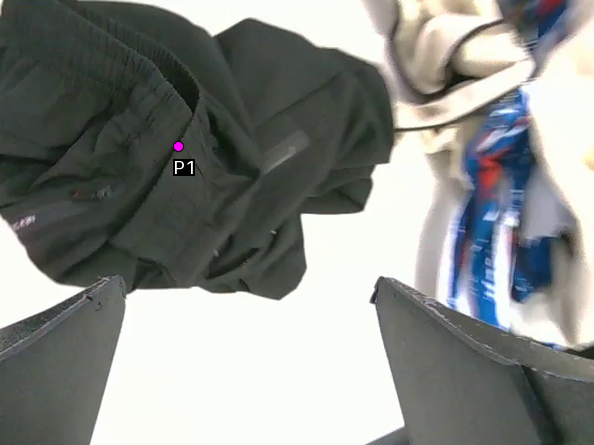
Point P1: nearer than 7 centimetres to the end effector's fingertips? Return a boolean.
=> False
